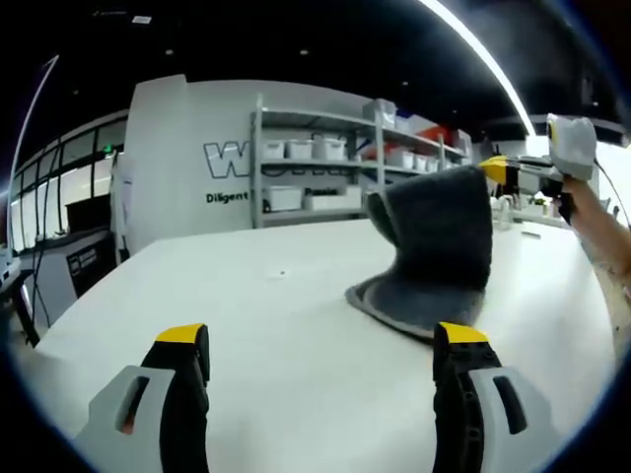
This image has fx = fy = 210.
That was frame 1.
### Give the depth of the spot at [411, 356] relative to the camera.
approximately 167 millimeters

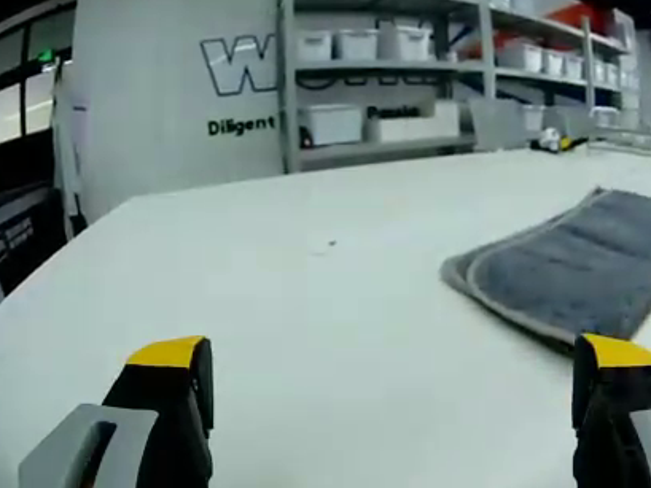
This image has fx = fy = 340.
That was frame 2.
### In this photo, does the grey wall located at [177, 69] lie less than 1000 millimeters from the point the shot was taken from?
no

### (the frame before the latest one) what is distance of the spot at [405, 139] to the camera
approximately 2906 millimeters

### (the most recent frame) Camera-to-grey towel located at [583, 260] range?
approximately 229 millimeters

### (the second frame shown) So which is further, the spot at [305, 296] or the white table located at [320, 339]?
the spot at [305, 296]

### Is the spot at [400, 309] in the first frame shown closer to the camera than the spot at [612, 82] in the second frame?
yes

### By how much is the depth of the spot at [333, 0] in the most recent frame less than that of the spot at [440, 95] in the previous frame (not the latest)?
581 millimeters

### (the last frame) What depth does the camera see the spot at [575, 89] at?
approximately 2899 millimeters

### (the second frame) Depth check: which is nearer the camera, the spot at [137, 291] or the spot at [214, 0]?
the spot at [137, 291]

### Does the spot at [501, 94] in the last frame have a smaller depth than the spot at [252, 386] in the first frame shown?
no

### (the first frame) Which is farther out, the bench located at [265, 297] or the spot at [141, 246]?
the spot at [141, 246]

